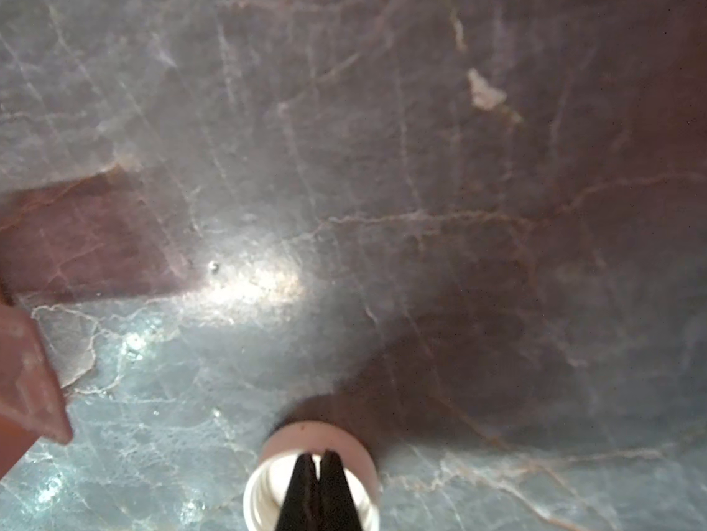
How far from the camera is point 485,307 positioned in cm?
8.9

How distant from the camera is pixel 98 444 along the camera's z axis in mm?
123

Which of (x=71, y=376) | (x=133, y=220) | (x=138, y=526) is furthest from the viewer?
(x=138, y=526)

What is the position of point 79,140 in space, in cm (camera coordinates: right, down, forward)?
(-6.0, -2.5, 8.4)

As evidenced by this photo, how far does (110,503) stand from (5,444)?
0.140 feet

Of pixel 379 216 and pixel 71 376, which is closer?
pixel 379 216

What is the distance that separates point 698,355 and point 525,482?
45 millimetres

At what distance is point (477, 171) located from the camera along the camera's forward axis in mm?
78

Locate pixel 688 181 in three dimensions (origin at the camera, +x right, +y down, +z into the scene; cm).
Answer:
(5.5, -1.3, 7.6)

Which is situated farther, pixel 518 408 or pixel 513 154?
pixel 518 408

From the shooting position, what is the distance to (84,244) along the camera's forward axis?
9.5cm

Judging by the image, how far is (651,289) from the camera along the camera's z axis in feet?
0.275

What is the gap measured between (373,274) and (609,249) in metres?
0.043

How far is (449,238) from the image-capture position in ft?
0.276

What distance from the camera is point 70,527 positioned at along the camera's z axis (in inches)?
5.61

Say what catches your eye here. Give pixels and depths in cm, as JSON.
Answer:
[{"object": "white plastic cap", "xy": [358, 460], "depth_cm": 10.5}]

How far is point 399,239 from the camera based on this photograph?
8.6 centimetres

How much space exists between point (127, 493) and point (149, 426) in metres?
0.032
